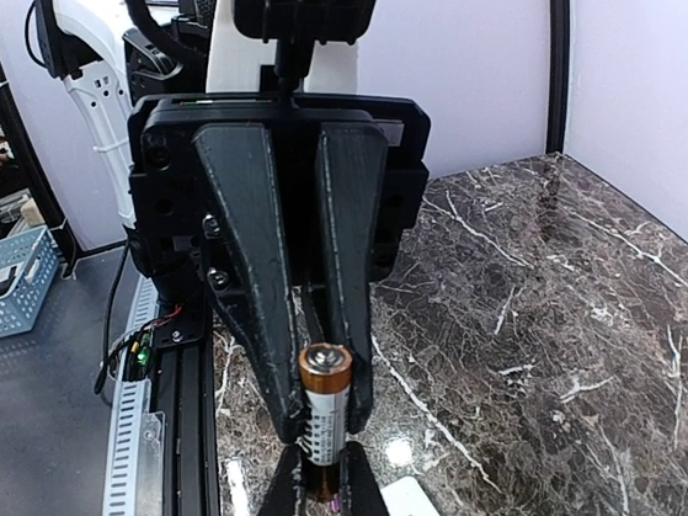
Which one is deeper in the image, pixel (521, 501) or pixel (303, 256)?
pixel (521, 501)
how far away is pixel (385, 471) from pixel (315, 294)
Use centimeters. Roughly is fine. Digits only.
28
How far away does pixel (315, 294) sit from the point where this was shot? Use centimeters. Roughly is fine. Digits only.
13
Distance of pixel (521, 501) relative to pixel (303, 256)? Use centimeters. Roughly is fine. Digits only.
31
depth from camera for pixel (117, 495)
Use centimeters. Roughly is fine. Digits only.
33
